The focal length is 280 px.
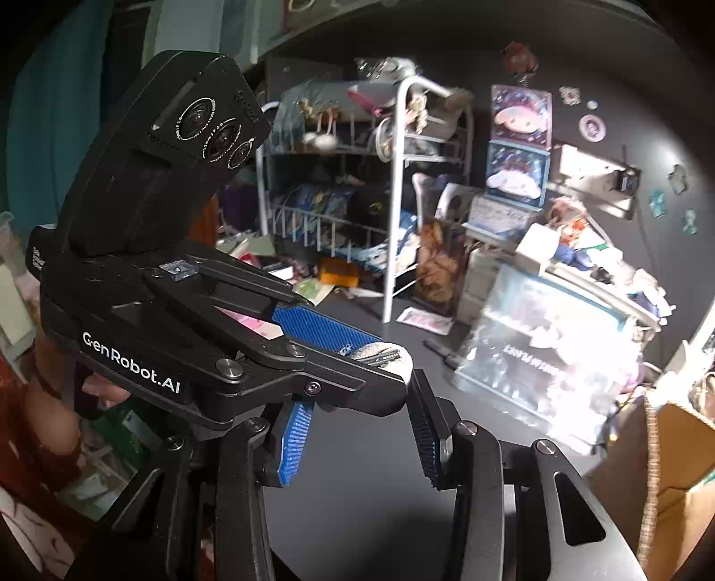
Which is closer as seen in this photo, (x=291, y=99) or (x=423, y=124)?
(x=423, y=124)

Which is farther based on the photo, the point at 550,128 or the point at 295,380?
the point at 550,128

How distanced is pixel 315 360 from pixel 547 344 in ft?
1.049

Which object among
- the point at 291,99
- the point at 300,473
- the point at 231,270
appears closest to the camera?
the point at 231,270

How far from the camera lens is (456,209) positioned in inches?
16.95

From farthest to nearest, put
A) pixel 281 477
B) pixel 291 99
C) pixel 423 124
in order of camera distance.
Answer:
pixel 291 99, pixel 423 124, pixel 281 477

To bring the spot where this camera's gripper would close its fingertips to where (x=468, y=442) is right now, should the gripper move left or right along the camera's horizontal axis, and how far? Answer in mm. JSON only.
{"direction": "right", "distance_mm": 32}

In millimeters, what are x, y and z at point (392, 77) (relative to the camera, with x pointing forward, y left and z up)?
(289, -50, 321)

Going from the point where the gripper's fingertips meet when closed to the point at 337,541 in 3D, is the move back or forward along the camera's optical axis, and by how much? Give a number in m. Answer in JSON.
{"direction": "forward", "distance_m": 0.045}

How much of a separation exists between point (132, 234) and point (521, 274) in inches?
15.06

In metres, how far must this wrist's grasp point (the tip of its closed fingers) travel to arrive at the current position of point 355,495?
0.168

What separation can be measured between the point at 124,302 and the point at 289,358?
0.180 ft

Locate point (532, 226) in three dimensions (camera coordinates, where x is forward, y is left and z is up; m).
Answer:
(0.300, -0.232, 0.104)

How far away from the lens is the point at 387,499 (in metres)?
0.212

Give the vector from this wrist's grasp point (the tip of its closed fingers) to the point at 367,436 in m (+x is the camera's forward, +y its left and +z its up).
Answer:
(0.144, -0.010, -0.105)

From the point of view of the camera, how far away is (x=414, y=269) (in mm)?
471

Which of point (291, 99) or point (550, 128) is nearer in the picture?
point (550, 128)

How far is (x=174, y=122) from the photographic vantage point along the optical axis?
0.198ft

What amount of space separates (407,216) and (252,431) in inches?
16.14

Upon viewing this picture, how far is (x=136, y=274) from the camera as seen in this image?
0.076 meters

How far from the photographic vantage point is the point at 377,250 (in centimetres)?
43.3

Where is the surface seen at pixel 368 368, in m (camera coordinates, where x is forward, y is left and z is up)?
(0.102, -0.005, -0.024)

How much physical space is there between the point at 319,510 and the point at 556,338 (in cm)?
32.8

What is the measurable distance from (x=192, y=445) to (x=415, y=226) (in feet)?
1.411

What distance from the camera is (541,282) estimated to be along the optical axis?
0.299 meters

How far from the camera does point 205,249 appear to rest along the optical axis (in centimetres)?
13.6

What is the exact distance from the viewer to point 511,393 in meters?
0.294
